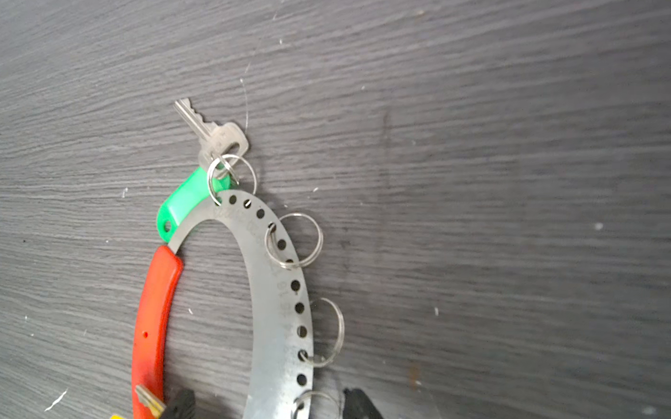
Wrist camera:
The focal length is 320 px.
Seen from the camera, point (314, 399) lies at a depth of 12.2 centimetres.
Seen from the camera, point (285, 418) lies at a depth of 11.8 centimetres.
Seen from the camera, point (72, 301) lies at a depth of 16.0 centimetres.
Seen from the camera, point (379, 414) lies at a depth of 8.3 centimetres.
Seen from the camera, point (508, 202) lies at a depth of 11.8 centimetres.
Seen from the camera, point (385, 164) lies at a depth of 12.9 centimetres.
